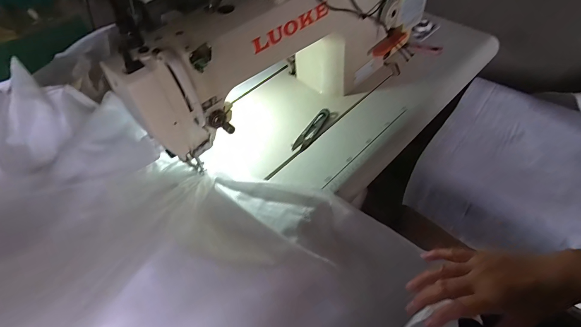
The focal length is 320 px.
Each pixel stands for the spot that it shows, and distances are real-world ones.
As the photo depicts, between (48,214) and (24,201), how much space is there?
3.6 cm

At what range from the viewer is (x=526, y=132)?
763mm

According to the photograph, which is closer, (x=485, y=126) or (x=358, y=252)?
(x=358, y=252)

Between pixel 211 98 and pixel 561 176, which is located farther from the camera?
pixel 561 176

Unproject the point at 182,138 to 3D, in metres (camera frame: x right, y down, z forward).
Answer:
(-0.134, -0.031, 0.390)

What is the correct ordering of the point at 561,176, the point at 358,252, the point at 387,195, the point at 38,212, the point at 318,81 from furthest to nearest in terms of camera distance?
the point at 387,195
the point at 561,176
the point at 318,81
the point at 358,252
the point at 38,212

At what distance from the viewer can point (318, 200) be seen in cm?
45.9

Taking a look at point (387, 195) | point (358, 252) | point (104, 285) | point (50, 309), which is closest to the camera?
point (50, 309)

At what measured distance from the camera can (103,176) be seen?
0.388 meters

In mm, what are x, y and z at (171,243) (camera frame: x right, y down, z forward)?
(-133, 89, 353)

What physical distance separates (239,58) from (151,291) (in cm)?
27.1

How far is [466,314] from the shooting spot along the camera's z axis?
34.7 centimetres

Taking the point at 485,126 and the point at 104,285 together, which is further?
the point at 485,126

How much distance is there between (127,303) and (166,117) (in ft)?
0.629

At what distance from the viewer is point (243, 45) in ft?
1.214

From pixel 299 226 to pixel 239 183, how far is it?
0.369 feet

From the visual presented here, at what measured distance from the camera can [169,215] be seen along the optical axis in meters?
0.381

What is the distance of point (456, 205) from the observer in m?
0.778

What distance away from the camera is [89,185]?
374 mm

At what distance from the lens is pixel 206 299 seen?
0.338 m

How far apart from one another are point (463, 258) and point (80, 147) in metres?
0.509

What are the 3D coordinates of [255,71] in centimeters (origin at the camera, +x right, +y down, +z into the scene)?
(-4.5, -11.7, 40.4)

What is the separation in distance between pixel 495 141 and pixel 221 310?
28.32 inches
